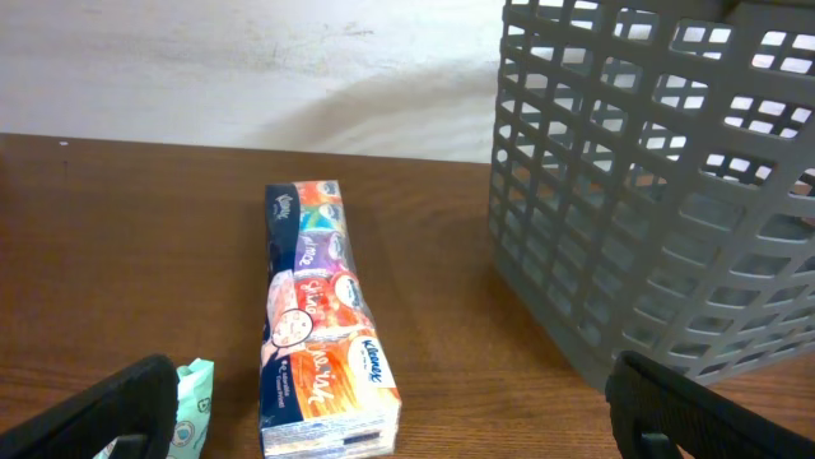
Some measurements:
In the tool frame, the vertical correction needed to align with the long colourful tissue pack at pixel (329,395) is 10 centimetres down.
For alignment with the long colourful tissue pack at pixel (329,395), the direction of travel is left.
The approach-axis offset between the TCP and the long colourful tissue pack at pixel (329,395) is 9 centimetres.
